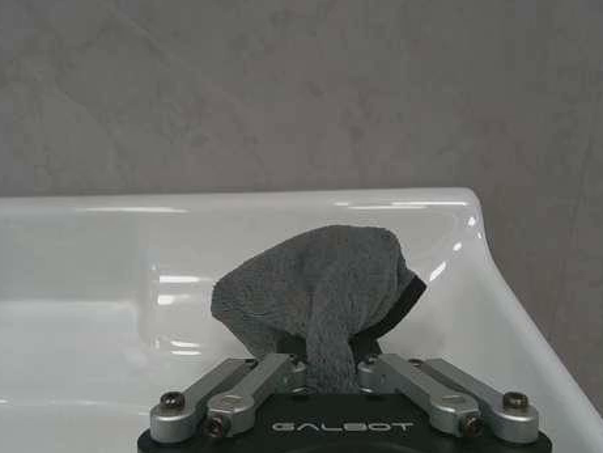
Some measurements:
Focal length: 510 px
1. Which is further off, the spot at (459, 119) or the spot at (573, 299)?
the spot at (573, 299)
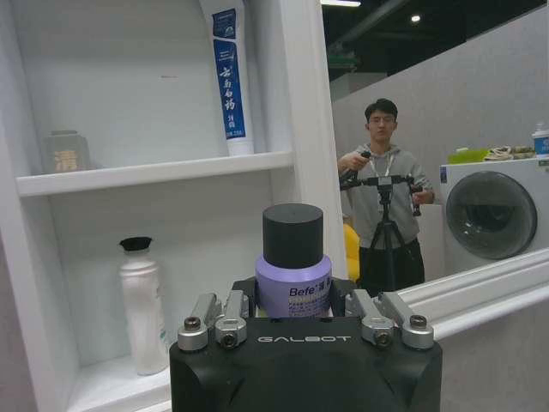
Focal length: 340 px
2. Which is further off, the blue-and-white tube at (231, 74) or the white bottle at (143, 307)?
the blue-and-white tube
